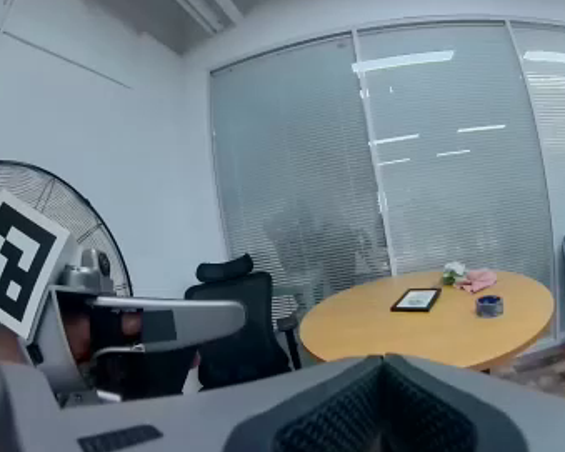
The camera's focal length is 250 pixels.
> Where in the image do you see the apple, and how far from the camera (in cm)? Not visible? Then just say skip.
skip
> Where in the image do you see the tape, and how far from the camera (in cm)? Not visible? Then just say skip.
(x=490, y=304), 55 cm
